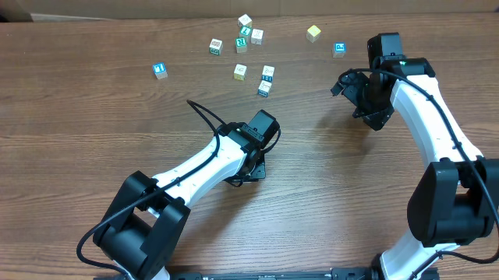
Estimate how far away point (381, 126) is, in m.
0.796
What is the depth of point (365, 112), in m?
0.774
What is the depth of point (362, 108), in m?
0.774
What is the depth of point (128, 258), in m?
0.454
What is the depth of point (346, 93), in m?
0.774
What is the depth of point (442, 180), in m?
0.447
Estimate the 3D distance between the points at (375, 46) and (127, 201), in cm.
53.3
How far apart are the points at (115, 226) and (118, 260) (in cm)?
4.5
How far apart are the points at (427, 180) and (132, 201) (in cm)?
38.6
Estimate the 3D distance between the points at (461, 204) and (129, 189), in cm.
44.3
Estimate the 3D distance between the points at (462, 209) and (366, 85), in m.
0.332
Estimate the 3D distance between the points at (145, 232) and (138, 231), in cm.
0.9
